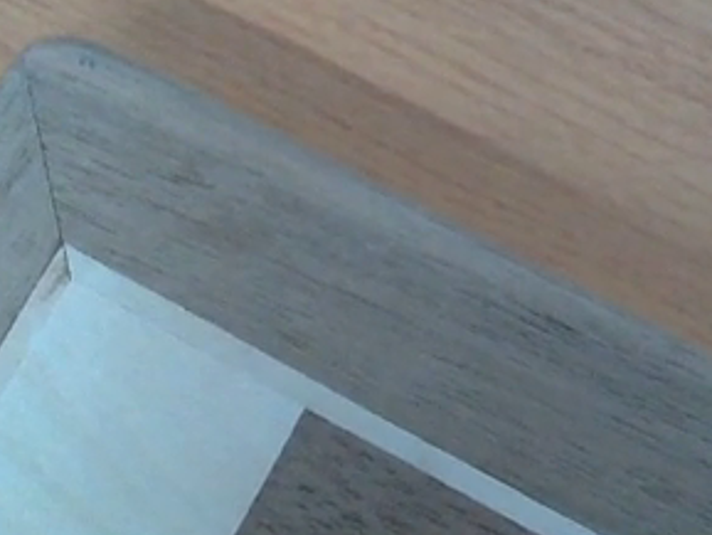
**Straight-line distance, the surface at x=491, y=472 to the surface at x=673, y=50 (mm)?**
70 millimetres

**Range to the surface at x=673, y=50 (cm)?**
13.8 centimetres

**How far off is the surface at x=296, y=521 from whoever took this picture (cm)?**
10.1 centimetres

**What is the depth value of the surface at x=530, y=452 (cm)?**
10.2 centimetres

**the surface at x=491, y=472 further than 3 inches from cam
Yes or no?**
yes

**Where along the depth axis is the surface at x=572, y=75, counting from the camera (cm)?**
13.8 centimetres

